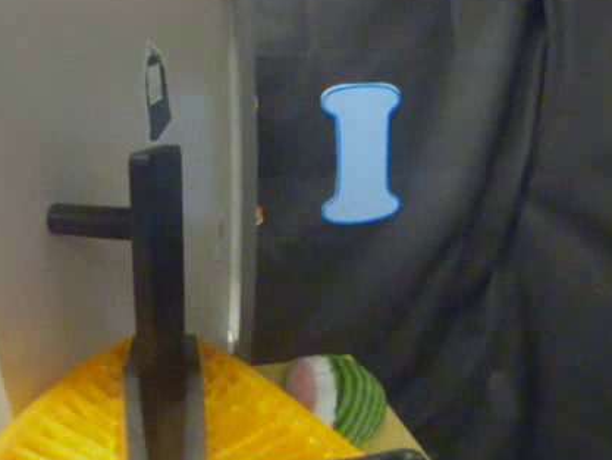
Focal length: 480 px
Question: The surface at (x=413, y=3) closer than the surface at (x=480, y=196)?
A) Yes B) No
Answer: A

